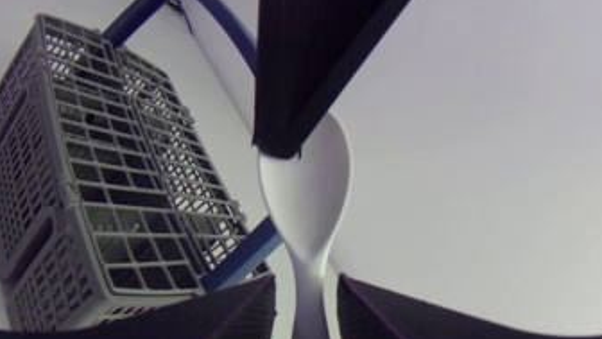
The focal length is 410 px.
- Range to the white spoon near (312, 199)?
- around 12.2 cm
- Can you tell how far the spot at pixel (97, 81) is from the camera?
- around 25.8 cm
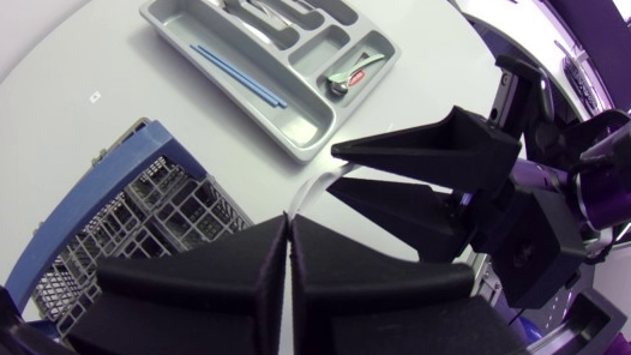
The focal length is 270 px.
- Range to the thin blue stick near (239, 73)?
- around 36.4 cm
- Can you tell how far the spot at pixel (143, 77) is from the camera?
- around 32.9 cm
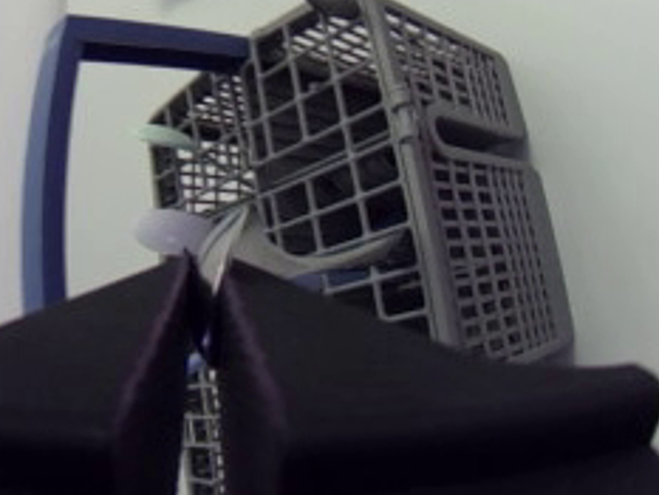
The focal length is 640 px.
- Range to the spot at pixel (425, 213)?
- around 20.4 cm
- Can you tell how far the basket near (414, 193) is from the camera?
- around 20.7 cm
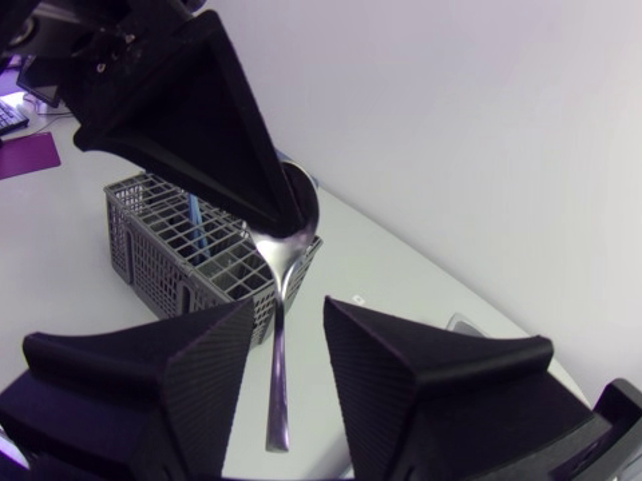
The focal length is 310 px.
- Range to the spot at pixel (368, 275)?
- around 52.7 cm
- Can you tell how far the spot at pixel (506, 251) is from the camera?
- around 55.9 cm
